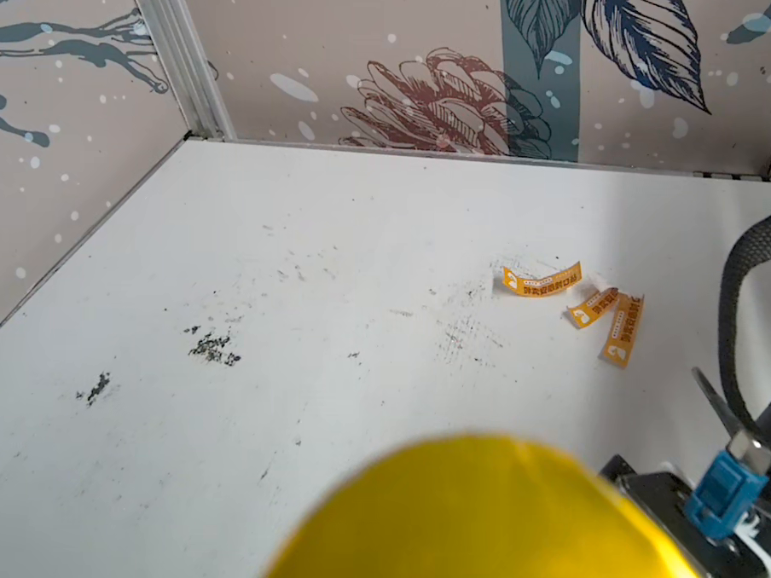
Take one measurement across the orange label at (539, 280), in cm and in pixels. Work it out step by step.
Actual size ≈ 6.8 cm
Opposite edges: (503, 283), (581, 278)
Size in pixels = √((581 - 503)² + (283 - 278)²) = 78 px
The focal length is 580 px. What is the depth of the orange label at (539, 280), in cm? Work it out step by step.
Distance = focal length · actual size / size in pixels = 580 · 6.8 / 78 = 50.6 cm
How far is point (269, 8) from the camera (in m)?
0.680
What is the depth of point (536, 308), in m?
0.495
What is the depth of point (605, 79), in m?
0.634
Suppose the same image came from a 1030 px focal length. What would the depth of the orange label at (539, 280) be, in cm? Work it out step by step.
Distance = focal length · actual size / size in pixels = 1030 · 6.8 / 78 = 89.8 cm
